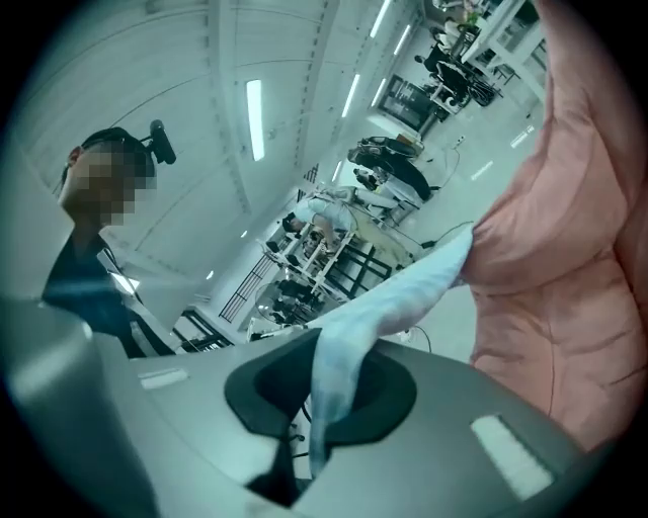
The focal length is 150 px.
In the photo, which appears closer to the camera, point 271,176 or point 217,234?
point 217,234

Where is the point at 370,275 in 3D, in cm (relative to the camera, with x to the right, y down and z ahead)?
(72.6, 37.4, 253.1)

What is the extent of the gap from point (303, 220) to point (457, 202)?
5.282ft

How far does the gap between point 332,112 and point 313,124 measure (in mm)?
911

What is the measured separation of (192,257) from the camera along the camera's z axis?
2443 millimetres

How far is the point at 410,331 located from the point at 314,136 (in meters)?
4.60

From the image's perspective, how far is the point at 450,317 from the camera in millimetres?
761

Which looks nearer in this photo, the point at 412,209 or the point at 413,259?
the point at 413,259

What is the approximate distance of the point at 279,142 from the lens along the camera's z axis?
8.774ft

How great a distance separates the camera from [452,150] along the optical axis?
190.1 cm

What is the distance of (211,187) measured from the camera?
77.66 inches

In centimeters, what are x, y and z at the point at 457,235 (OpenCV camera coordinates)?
(110.4, -15.8, 106.5)

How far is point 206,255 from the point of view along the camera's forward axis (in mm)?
2813

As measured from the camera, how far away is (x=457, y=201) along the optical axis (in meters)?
1.27

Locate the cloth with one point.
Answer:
(334,369)

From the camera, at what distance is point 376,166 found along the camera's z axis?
201.1cm

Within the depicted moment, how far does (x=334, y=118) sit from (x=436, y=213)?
4.23 metres

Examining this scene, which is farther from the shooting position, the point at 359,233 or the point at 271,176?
the point at 271,176
